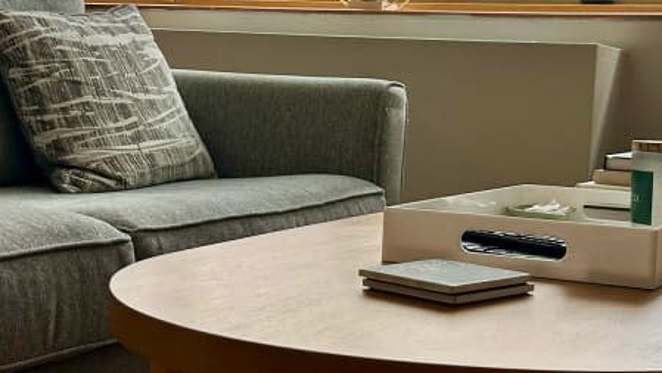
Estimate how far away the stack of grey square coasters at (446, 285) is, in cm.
108.2
